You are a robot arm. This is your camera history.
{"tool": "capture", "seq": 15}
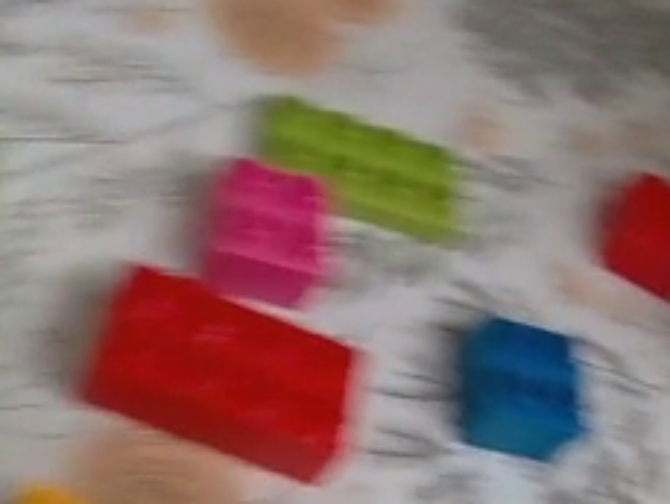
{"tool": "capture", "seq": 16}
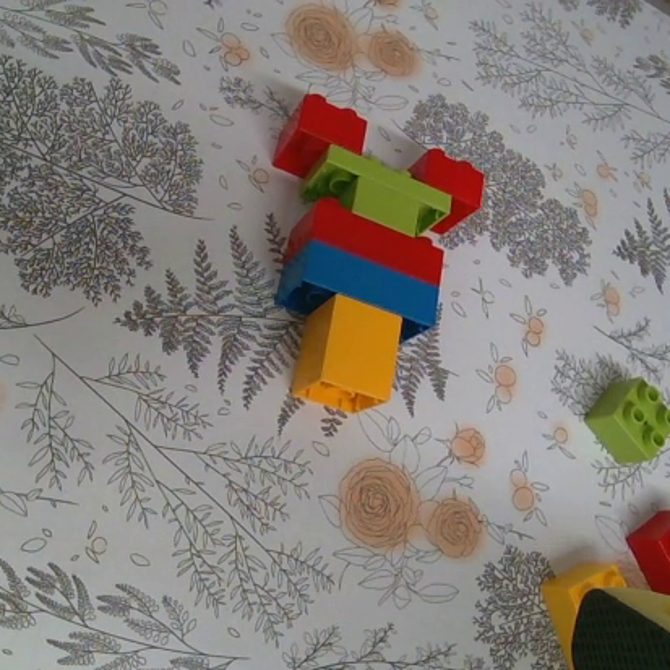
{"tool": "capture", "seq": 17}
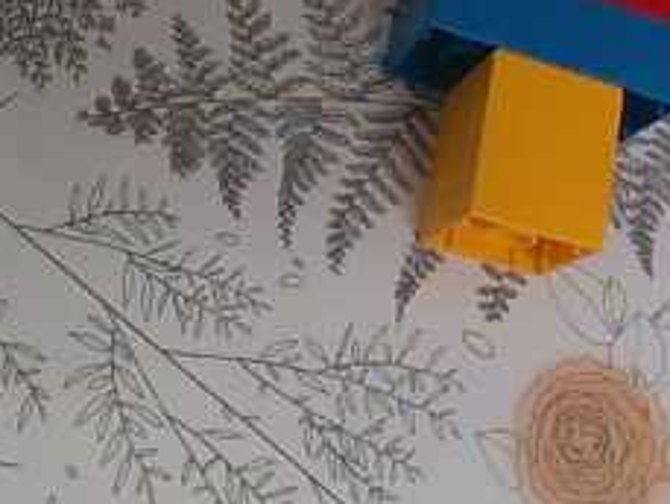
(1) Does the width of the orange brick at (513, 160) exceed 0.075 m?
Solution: no
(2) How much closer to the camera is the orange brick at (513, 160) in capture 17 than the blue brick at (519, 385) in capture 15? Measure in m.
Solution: 0.064 m
